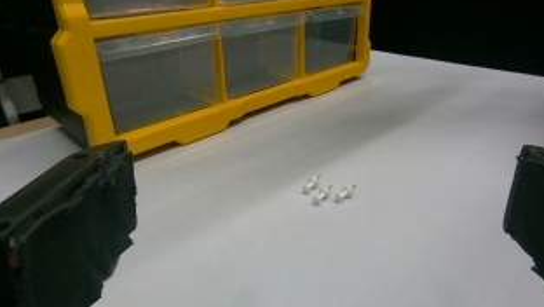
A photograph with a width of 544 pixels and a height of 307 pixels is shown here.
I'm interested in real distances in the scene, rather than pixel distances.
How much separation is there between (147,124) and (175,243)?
143mm

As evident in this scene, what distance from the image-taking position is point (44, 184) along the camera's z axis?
2.83 inches

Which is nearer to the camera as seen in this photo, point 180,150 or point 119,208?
point 119,208

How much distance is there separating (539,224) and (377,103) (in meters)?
0.386

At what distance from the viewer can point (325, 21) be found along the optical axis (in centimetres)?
46.8

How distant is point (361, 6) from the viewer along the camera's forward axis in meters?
0.499

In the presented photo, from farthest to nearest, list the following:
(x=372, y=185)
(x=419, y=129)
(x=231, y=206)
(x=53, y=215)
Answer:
1. (x=419, y=129)
2. (x=372, y=185)
3. (x=231, y=206)
4. (x=53, y=215)

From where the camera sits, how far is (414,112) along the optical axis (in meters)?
0.427

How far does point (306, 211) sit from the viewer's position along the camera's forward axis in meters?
0.267

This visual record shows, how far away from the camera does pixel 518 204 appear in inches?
3.38

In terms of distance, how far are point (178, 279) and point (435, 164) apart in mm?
228

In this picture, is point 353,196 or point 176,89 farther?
point 176,89

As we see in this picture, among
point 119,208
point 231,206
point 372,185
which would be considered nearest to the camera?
point 119,208

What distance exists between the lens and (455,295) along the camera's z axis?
7.83 inches

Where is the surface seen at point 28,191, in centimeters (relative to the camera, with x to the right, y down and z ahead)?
(-4.4, 0.7, 6.9)

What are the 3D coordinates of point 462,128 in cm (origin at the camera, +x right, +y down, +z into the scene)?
(19.9, -2.6, 38.6)

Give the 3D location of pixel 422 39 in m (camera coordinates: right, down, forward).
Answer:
(0.344, -0.261, 0.844)

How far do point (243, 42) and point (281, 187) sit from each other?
175 millimetres

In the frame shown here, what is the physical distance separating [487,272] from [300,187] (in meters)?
0.136

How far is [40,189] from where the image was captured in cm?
7.0

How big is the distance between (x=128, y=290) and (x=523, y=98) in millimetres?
490

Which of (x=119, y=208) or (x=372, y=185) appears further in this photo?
(x=372, y=185)

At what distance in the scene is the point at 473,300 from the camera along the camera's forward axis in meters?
0.196
